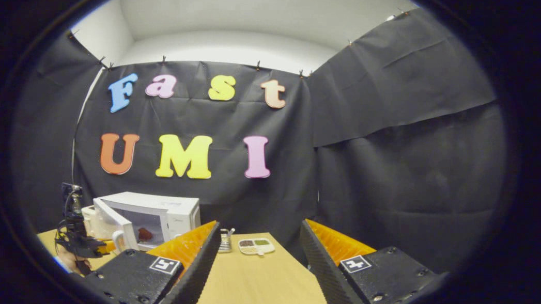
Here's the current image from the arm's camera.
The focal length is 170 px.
what depth is the white microwave near (164, 211) at
(A) 0.300m
(B) 0.446m
(C) 0.202m
B
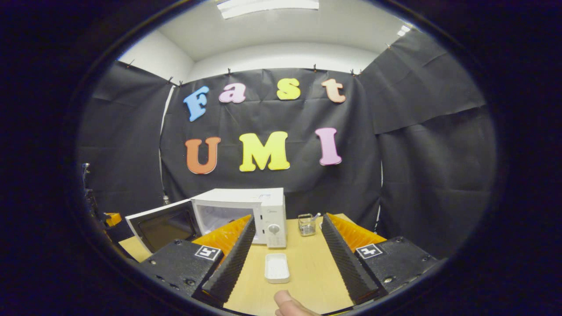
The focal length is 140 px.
what depth is the microwave near (263, 206) at
(A) 1.428m
(B) 0.825m
(C) 0.276m
(D) 0.477m
D
